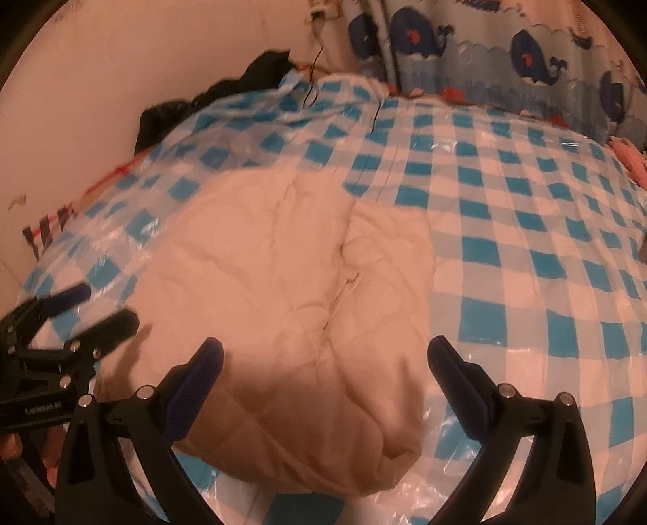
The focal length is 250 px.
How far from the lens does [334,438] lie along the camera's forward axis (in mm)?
105

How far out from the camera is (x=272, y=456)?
0.096 m

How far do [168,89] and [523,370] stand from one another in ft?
3.340

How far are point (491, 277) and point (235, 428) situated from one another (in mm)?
302

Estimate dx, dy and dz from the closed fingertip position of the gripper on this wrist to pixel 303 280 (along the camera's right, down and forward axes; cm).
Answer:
(-1.6, -3.0, 4.8)

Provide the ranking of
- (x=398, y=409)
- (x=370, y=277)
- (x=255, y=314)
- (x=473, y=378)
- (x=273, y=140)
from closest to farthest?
(x=473, y=378), (x=398, y=409), (x=255, y=314), (x=370, y=277), (x=273, y=140)

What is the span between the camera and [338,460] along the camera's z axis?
99 mm

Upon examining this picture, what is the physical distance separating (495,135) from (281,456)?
2.426ft

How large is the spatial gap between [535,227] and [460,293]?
0.760 feet

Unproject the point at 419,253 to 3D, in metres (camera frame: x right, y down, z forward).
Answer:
(0.092, -0.017, 0.233)

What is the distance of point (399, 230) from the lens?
25.4 centimetres

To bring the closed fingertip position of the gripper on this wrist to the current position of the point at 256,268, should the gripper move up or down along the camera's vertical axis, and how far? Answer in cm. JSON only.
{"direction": "up", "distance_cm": 3.8}

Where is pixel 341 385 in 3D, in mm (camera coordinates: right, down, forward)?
(10, 71, 142)

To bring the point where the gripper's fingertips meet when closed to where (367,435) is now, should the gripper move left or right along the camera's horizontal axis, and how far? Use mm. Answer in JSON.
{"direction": "right", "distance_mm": 22}

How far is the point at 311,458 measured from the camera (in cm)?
9.7

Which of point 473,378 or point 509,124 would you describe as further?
point 509,124

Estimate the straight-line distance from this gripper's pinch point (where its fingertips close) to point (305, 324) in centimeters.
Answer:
3.5

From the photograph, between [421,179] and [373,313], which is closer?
[373,313]

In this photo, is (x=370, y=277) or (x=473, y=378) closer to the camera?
(x=473, y=378)

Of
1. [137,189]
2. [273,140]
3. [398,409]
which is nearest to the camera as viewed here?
[398,409]

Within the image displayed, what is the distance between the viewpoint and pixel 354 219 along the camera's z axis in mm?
259

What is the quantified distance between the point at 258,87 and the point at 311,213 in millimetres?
547

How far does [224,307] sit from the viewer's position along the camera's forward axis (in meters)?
0.157

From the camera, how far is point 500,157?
0.435 metres

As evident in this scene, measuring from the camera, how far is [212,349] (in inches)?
3.89

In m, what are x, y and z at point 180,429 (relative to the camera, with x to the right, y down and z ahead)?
(-0.049, 0.054, 0.061)

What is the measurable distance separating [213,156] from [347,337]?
1.637ft
